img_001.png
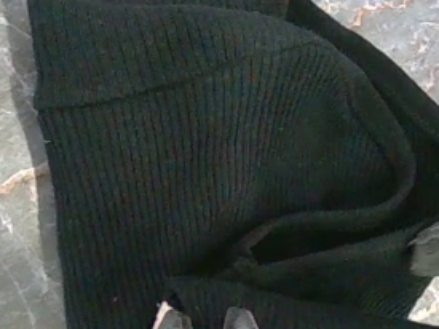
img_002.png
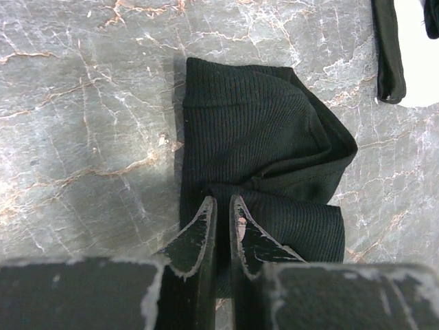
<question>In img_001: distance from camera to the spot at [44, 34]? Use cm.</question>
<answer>about 14.9 centimetres</answer>
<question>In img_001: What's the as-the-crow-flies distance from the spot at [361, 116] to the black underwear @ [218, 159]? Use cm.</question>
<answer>about 4.2 centimetres</answer>
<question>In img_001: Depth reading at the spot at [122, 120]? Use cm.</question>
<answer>about 15.0 centimetres</answer>
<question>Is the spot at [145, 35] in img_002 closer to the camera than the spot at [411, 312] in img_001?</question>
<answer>yes</answer>
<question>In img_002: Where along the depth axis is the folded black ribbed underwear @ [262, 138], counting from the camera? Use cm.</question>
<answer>about 16.5 centimetres</answer>
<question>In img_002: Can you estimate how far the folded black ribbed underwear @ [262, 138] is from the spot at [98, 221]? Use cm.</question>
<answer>about 9.4 centimetres</answer>
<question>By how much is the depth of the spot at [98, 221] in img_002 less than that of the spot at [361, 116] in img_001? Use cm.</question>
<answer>3.9 centimetres</answer>
